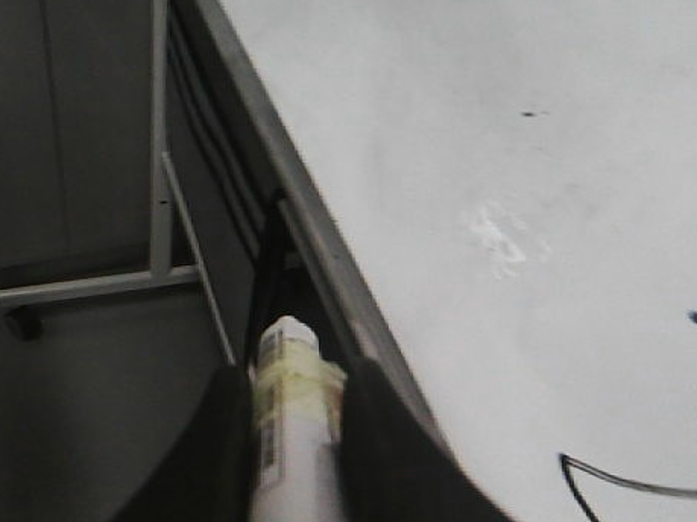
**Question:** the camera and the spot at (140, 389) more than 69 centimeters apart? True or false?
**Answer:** true

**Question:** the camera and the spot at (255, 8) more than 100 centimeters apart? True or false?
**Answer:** false

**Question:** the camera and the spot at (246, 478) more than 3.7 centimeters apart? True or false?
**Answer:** true

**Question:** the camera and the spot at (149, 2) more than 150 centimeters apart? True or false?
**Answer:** false

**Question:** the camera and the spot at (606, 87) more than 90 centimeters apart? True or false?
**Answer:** false

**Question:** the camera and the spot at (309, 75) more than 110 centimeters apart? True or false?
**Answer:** false

